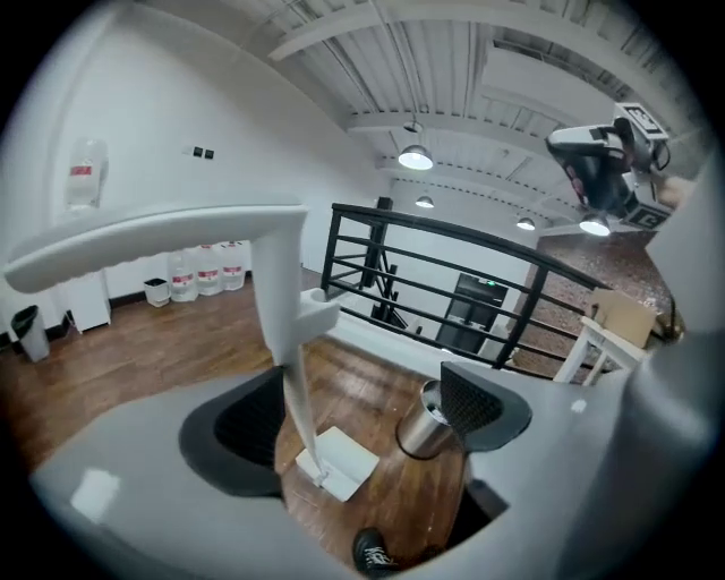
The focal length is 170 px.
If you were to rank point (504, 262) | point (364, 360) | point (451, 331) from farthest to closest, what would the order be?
point (451, 331), point (504, 262), point (364, 360)

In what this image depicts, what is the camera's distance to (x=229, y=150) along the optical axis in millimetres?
1196

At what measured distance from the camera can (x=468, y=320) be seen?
5.739 meters

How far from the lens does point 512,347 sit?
2.903 feet

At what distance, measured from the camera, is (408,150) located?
75.51 inches

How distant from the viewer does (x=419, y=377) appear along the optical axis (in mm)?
1061

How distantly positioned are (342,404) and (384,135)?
172.84 inches

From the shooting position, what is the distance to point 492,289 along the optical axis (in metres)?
5.381

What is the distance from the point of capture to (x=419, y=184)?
5166mm

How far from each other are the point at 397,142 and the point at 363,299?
356.4 cm

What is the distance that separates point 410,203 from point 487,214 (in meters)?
2.612

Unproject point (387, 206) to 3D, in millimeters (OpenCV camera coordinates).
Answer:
(320, -986, 2001)

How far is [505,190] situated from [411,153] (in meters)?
3.084

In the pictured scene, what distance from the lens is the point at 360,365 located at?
1089 millimetres

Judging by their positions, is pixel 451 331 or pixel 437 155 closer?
pixel 437 155

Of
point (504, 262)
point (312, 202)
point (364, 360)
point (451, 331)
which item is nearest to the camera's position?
point (364, 360)

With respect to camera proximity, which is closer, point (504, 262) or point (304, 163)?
point (304, 163)

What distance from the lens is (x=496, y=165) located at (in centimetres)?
265.8

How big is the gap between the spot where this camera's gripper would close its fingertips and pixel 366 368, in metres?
1.079

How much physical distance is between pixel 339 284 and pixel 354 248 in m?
3.053

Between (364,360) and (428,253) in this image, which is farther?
(428,253)

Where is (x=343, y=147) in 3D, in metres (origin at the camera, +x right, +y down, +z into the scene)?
(-0.343, -2.583, 2.674)

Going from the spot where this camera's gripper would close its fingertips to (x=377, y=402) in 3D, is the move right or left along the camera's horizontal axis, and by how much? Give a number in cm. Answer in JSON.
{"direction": "right", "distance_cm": 7.8}

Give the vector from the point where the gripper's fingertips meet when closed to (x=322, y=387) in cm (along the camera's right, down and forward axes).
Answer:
(-22.8, 51.1, 73.8)

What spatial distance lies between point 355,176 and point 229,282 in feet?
10.697

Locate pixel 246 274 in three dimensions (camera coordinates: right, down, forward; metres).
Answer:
(-1.507, -0.146, 1.977)

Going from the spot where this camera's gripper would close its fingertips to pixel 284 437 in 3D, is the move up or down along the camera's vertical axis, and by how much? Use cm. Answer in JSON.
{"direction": "down", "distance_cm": 62.0}
